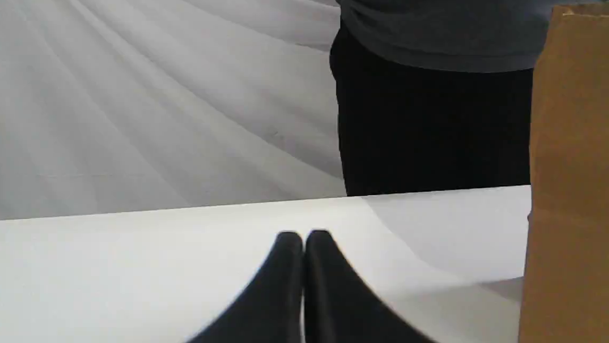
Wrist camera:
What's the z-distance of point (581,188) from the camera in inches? 12.4 inches
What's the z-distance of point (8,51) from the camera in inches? 45.6 inches
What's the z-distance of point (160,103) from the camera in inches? 48.7 inches
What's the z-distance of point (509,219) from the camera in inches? 24.9 inches
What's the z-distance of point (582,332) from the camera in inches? 13.7 inches
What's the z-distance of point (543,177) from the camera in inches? 12.9 inches
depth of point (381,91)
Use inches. 28.1 inches
